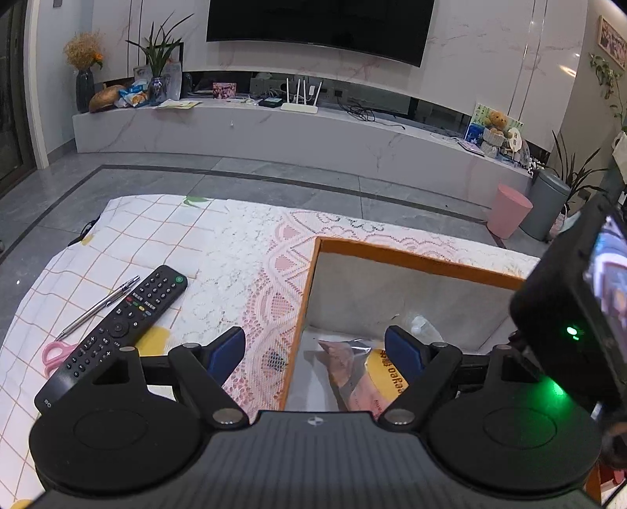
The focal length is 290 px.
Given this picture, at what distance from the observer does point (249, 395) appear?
22.9 cm

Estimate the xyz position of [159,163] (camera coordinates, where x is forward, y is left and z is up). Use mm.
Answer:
(1440, 880, 554)

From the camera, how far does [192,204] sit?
1.429 ft

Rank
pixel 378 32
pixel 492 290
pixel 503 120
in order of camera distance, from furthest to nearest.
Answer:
1. pixel 503 120
2. pixel 378 32
3. pixel 492 290

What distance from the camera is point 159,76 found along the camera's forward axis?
1323mm

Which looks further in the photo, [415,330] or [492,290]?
[415,330]

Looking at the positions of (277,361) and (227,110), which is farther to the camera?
(227,110)

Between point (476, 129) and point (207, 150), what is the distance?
163.7cm

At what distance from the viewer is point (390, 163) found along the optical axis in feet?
4.930

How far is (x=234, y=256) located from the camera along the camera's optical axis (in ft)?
1.175

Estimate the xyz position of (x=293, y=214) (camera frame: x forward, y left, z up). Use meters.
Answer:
(0.445, 0.031, 0.072)

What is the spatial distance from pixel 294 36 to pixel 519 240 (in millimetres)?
1668

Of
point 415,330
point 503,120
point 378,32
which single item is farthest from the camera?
point 503,120

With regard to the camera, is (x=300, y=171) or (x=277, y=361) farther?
(x=300, y=171)

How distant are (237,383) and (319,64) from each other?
5.537 ft

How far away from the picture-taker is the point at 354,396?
19.9cm

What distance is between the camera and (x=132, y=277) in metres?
0.304

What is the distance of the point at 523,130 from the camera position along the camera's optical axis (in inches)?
56.77

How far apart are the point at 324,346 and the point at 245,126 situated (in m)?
1.483

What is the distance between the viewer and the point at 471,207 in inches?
60.35

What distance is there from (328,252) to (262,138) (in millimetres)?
1441

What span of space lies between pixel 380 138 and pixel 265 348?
141.8 cm

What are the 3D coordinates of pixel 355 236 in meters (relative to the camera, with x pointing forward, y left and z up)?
(0.428, -0.061, 0.037)
